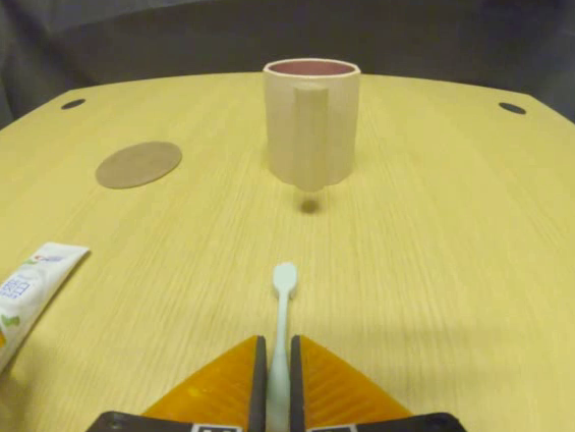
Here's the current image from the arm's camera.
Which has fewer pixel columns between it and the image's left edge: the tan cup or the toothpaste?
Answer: The toothpaste
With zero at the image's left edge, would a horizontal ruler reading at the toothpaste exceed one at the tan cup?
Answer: No
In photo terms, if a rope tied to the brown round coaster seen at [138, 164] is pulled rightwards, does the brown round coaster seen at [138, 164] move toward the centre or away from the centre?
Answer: Toward the centre
